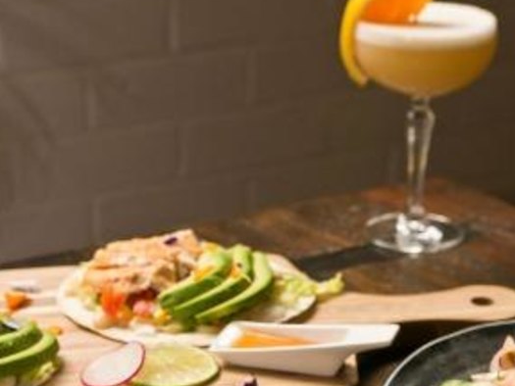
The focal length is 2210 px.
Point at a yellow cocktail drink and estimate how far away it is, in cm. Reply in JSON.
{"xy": [419, 72], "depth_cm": 131.6}
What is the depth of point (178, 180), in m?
1.719
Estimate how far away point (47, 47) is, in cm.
159.7
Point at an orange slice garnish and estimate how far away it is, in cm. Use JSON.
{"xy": [385, 7], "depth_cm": 132.0}
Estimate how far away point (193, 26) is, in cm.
166.1
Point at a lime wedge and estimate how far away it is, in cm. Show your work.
Pixel: (176, 368)
Endpoints: (130, 381), (218, 364)
Size in pixels = sqrt((218 - 130)^2 + (381 - 364)^2) = 90 px
True size ≈ 4.4 cm
Depth = focal length * true size / size in pixels = 2210 * 4.4 / 90 = 108.0 cm
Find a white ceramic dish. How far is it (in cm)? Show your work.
Pixel: (303, 355)
Endpoints: (211, 349), (393, 339)
Size in pixels = sqrt((393 - 211)^2 + (349 - 339)^2) = 182 px
True size ≈ 9.2 cm
Depth = focal length * true size / size in pixels = 2210 * 9.2 / 182 = 111.7 cm
